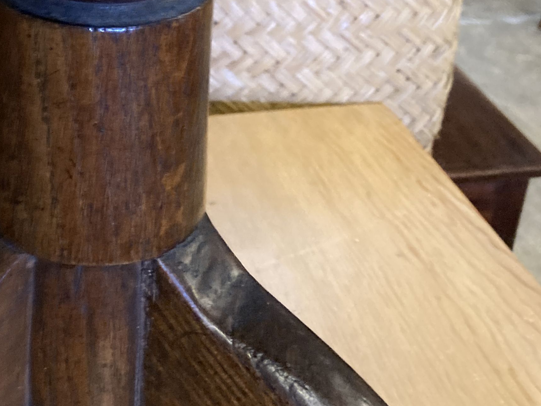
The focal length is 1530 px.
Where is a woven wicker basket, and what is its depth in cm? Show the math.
Location: (337, 27)
Edge pixels: (213, 27), (456, 27)
Size in the image = 456 − 213 = 243 px
Real size ≈ 36.3 cm
Depth = focal length × real size / size in the image = 1530 × 36.3 / 243 = 228.6 cm
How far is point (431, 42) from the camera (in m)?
2.303
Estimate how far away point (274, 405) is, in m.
1.432
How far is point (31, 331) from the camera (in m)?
1.486
